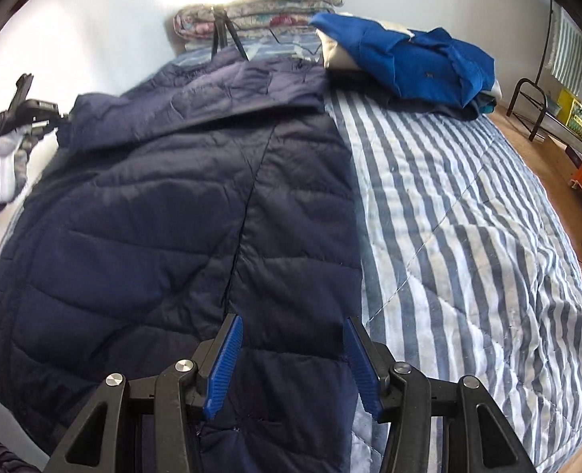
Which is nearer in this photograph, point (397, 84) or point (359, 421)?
point (359, 421)

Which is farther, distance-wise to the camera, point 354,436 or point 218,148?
point 218,148

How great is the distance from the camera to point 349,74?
288 mm

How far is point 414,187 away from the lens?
0.639 ft

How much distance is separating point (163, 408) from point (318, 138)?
0.206 m

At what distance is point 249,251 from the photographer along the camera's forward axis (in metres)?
0.151

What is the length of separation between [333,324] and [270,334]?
34 millimetres

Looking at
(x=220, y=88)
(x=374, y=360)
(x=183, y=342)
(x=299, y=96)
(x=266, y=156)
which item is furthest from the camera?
(x=220, y=88)

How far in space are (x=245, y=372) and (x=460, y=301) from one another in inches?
5.70

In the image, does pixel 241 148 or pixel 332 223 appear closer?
pixel 332 223

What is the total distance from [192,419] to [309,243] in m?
0.115

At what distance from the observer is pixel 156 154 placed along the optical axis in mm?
210

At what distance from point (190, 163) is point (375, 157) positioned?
0.550 feet

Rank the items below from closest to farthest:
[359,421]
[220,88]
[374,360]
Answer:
[374,360], [359,421], [220,88]

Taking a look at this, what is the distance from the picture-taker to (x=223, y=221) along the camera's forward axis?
0.530 ft

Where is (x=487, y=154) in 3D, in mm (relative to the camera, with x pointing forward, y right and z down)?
(229, 253, -111)

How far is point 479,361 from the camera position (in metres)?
0.109

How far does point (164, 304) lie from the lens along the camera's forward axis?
14.2cm

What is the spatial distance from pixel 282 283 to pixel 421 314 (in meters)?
0.090

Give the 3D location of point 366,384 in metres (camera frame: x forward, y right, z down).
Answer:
(0.075, 0.028, 0.054)

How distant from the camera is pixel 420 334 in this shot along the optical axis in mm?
127

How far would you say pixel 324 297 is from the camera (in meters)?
0.131

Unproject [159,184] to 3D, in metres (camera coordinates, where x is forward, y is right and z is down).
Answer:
(0.169, -0.101, -0.042)
